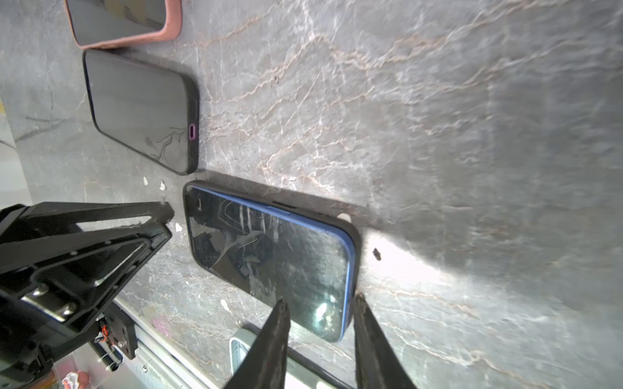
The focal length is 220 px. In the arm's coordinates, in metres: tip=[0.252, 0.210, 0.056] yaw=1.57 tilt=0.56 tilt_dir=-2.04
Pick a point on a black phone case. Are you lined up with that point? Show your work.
Black phone case: at (355, 242)
Where the gripper would land: (344, 272)
Offset right in the picture: about 0.002 m
Offset up in the picture: about 0.013 m
Picture right, in the arm's axes = (cos(yaw), sin(yaw)) = (cos(1.57), sin(1.57)) = (0.001, 1.000)
Picture up, in the arm's axes = (-sin(yaw), cos(yaw)) = (-1.000, 0.001)
Move = offset right * picture right + offset up * picture up = 0.002 * (0.001, 1.000) + 0.013 * (-1.000, 0.001) = (-0.013, 0.002) m
Goal = tip + move = (0.252, 0.210) + (-0.013, 0.002) = (0.239, 0.212) m
Distance to move = sqrt((-0.013)^2 + 0.002^2) = 0.013 m
Lined up (within 0.02 m)? 0.013 < 0.02, so yes
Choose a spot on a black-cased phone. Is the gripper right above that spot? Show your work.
Black-cased phone: at (141, 108)
Where the gripper would land: (344, 272)
Offset right in the picture: about -0.186 m
Offset up in the picture: about 0.089 m
Picture right, in the arm's axes = (cos(yaw), sin(yaw)) = (cos(1.57), sin(1.57)) = (0.001, 1.000)
Picture up, in the arm's axes = (-sin(yaw), cos(yaw)) = (-1.000, 0.001)
Move = offset right * picture right + offset up * picture up = -0.186 * (0.001, 1.000) + 0.089 * (-1.000, 0.001) = (-0.089, -0.186) m
Goal = tip + move = (0.252, 0.210) + (-0.089, -0.186) = (0.163, 0.024) m
Distance to move = sqrt((-0.089)^2 + (-0.186)^2) = 0.206 m
Lined up (within 0.02 m)? 0.206 >= 0.02, so no
